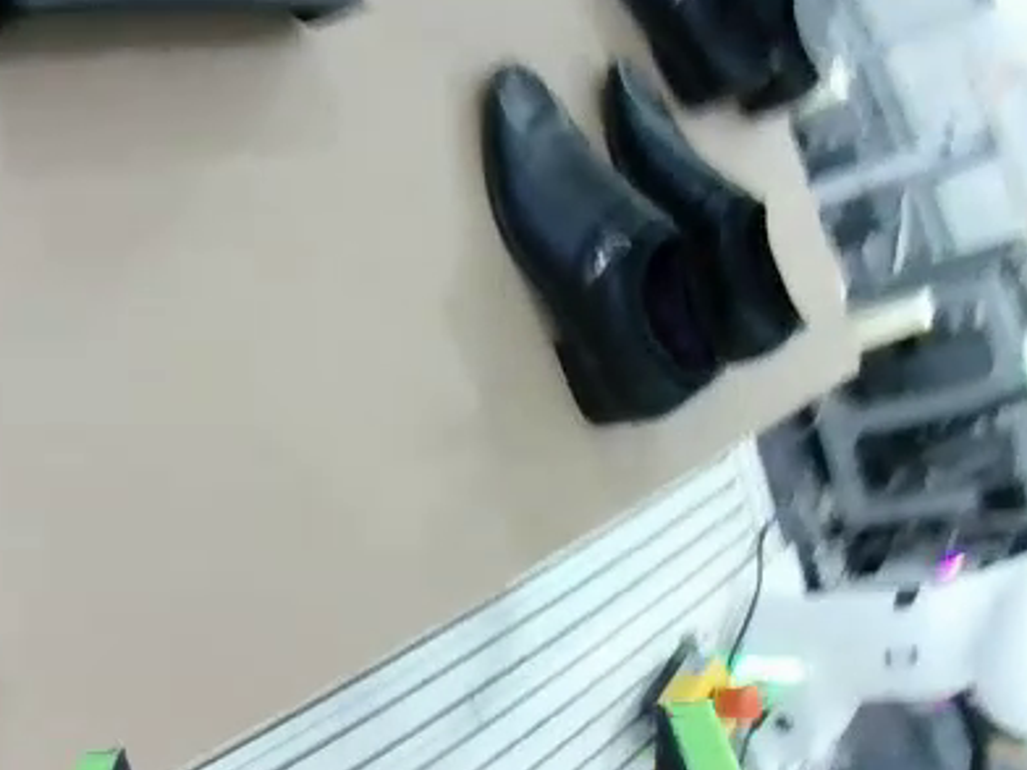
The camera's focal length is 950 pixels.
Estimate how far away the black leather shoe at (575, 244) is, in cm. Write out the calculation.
Physical size ≈ 10.4 cm
Endpoints: (520, 269), (656, 208)
Size in the image = √((656 − 520)² + (269 − 208)²) = 149 px
Distance from the camera = focal length × physical size ÷ size in the image = 950 × 10.4 ÷ 149 = 66.3 cm
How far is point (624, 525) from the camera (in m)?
0.905
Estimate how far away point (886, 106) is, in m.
3.254
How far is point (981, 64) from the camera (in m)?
1.893
